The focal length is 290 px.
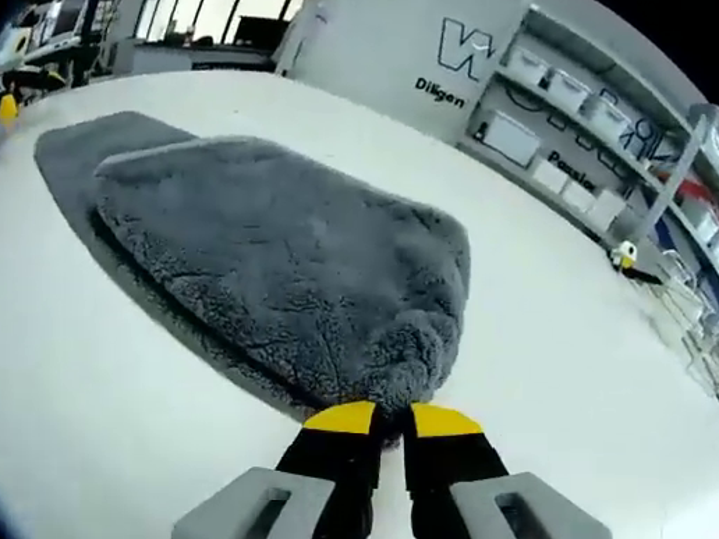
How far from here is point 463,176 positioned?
56.0 centimetres

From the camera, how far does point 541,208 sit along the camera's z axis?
69.2 cm

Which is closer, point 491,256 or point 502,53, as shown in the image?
point 491,256

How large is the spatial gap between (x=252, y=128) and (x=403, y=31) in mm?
2489

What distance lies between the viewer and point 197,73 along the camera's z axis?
626 millimetres

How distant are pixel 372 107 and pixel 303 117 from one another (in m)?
2.256

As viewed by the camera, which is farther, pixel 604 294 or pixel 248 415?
pixel 604 294

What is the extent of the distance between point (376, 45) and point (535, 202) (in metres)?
2.277

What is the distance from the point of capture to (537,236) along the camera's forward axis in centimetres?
45.0

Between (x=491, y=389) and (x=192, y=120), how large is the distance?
450 mm

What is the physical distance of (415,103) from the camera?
2.247m

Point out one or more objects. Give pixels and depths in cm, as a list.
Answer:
- table [551, 380]: 18.0 cm

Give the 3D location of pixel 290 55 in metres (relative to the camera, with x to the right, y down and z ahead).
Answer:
(-0.643, -1.847, 2.014)

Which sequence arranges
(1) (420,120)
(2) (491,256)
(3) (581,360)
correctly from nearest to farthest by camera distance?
(3) (581,360), (2) (491,256), (1) (420,120)

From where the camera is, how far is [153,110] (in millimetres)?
317

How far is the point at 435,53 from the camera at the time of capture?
1.953m

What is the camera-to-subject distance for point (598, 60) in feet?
3.774

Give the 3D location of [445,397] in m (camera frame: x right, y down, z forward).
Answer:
(0.045, 0.069, 0.143)
